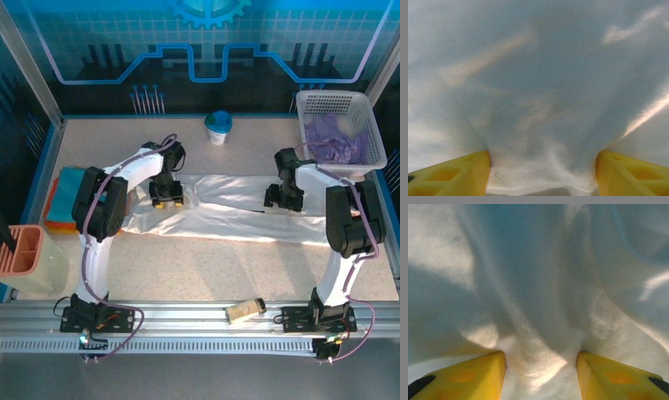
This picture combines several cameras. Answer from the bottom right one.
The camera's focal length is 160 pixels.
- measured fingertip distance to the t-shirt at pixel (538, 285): 5 centimeters
